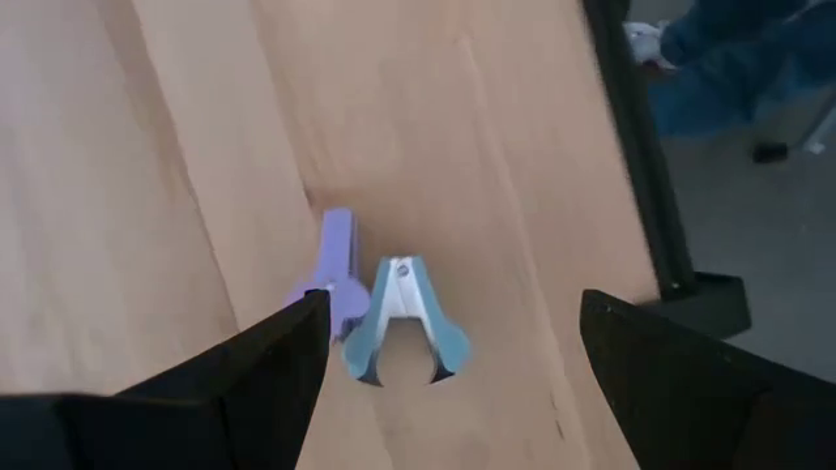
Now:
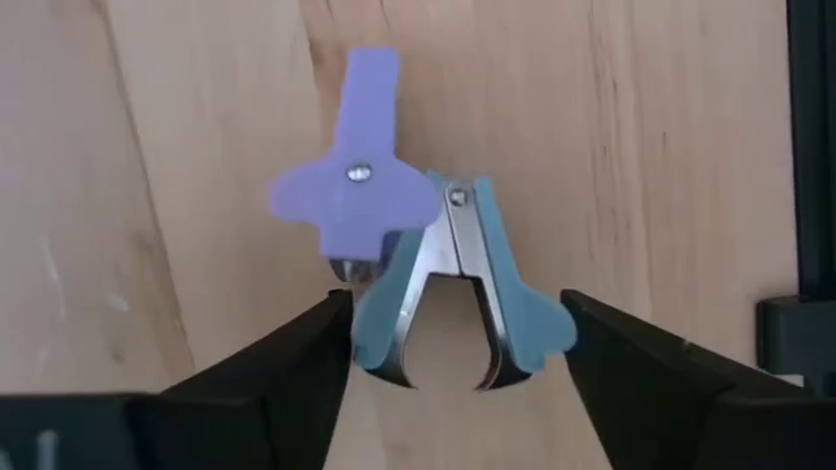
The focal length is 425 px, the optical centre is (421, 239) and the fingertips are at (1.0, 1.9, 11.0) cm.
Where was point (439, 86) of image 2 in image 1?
[386, 200]
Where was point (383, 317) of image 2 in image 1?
[359, 346]
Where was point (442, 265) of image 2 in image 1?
[396, 312]
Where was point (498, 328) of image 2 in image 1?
[433, 347]
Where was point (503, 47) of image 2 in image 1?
[423, 172]
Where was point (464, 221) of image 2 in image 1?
[407, 284]
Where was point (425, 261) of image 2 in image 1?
[386, 311]
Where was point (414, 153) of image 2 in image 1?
[377, 239]
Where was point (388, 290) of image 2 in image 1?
[360, 330]
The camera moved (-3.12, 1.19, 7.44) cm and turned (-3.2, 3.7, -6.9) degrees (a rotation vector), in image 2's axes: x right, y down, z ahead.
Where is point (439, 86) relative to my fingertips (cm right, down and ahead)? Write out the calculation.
Match in image 1: (386, 200)
Lens distortion: small
With the camera's turn undone = (386, 200) rotated by (3.2, -3.7, 6.9) degrees = (364, 170)
Disparity in y = 170 − 86 = 84 px
Pixels from centre = 170 − 239 = -69 px
Depth = (focal length × move down − pixels from centre × move ahead) / disparity = (425 × 1.19 − (-69) × 7.44) / 84 = (505.75 − (-513.36)) / 84 = 1019.11 / 84 = 12.1 cm
Right of the camera = (x − centre x) × depth / focal length = (439 − 421) × 12.1 / 425 = 0.5 cm
Down from the camera = (y − centre y) × depth / focal length = (86 − 239) × 12.1 / 425 = -4.4 cm
Offset = (right, down, depth) − fingertips = (0.5, -4.4, 12.1) − (1.0, 1.9, 11.0) = (-0.5, -6.3, 1.1) cm
Between the fingers? no
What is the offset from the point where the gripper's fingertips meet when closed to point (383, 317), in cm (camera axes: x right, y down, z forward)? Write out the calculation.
Match in image 1: (359, 346)
Lens distortion: small
With the camera's turn undone = (359, 346) rotated by (3.2, -3.7, 6.9) degrees = (321, 312)
Disparity in x = 321 − 383 = -62 px
Pixels from centre = 321 − 421 = -100 px
Depth = (focal length × move right − pixels from centre × move ahead) / disparity = (425 × (-3.12) − (-100) × 7.44) / (-62) = (-1326 − (-744)) / (-62) = -582 / (-62) = 9.4 cm
Right of the camera = (x − centre x) × depth / focal length = (383 − 421) × 9.4 / 425 = -0.8 cm
Down from the camera = (y − centre y) × depth / focal length = (317 − 239) × 9.4 / 425 = 1.7 cm
Offset = (right, down, depth) − fingertips = (-0.8, 1.7, 9.4) − (1.0, 1.9, 11.0) = (-1.8, -0.2, -1.6) cm
Between the fingers? yes
